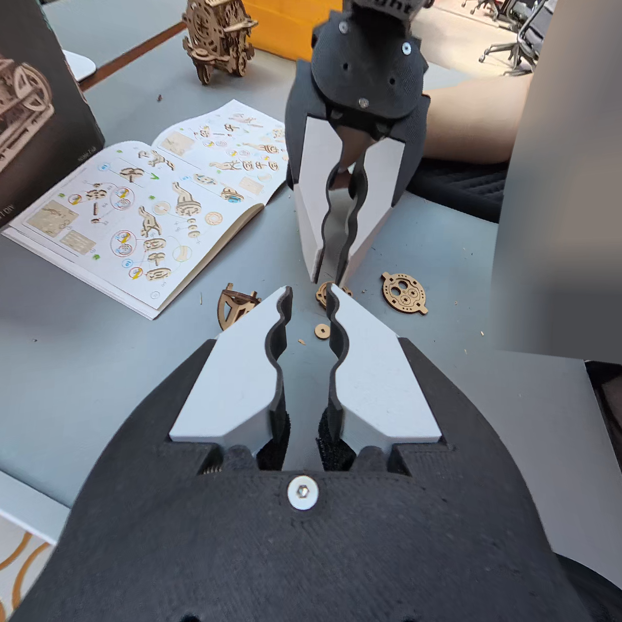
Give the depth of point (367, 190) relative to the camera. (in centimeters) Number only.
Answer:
17.3
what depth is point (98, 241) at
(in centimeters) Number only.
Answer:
20.7
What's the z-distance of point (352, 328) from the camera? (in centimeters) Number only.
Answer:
10.0
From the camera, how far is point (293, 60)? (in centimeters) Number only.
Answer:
44.8
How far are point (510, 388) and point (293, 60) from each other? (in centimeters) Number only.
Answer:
58.0
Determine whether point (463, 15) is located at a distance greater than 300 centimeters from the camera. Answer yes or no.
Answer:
yes
